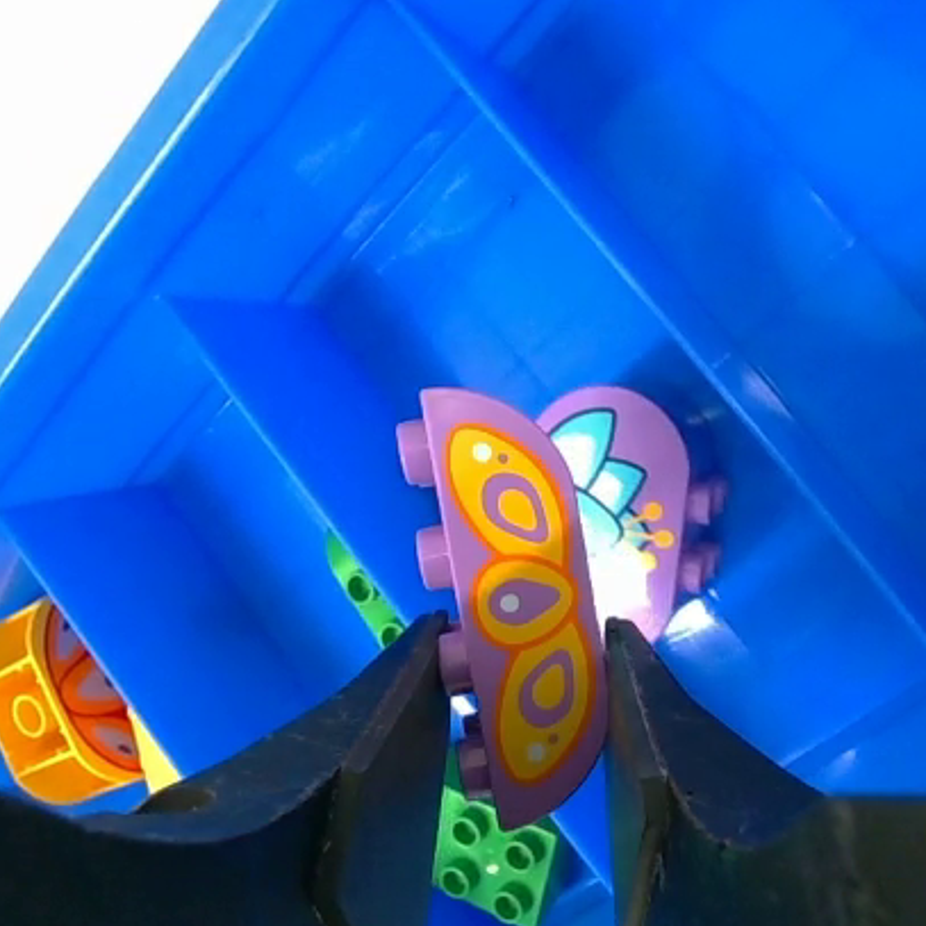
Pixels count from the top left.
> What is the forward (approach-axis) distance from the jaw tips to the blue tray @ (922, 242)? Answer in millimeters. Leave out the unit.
93
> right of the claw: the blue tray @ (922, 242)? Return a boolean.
True
